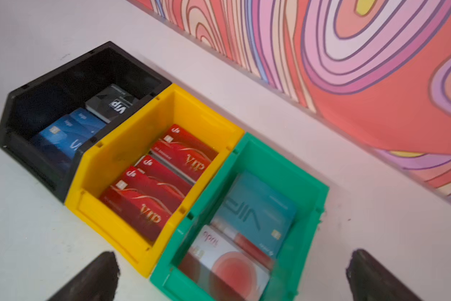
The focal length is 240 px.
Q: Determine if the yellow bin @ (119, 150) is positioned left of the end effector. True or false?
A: true
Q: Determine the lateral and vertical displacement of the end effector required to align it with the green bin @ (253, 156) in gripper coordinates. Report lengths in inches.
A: You'd move 1.1 in right and 3.6 in down.
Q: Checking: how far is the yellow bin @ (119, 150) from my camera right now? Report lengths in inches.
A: Maybe 11.3 in.
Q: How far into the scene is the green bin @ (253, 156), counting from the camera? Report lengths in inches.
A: About 12.6 in from the camera.
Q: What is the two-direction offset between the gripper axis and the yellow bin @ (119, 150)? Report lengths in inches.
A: You'd move 5.2 in left and 2.6 in down.
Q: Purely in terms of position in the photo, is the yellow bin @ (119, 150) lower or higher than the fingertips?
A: The yellow bin @ (119, 150) is higher in the photo.
